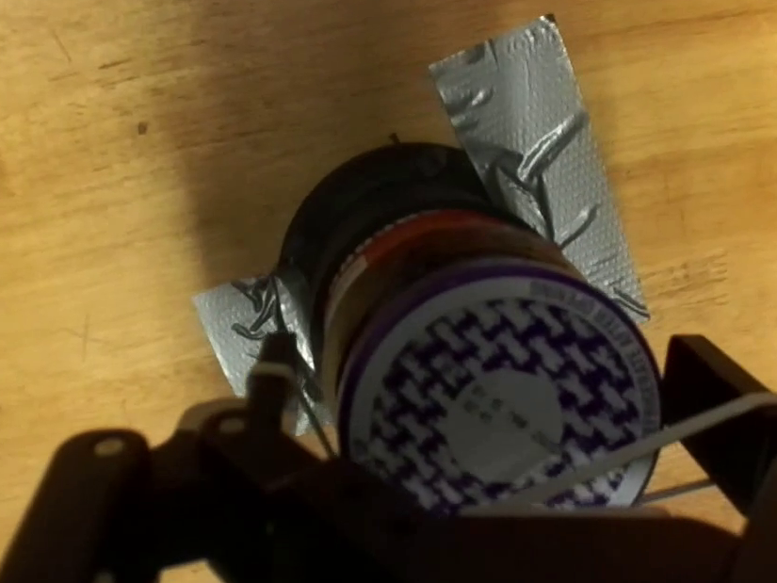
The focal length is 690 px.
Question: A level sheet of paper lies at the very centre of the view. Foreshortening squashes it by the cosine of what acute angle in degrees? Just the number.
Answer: 16

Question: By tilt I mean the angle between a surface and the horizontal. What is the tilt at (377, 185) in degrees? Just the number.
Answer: 78

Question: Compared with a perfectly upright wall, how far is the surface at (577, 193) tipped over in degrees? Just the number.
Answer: 87

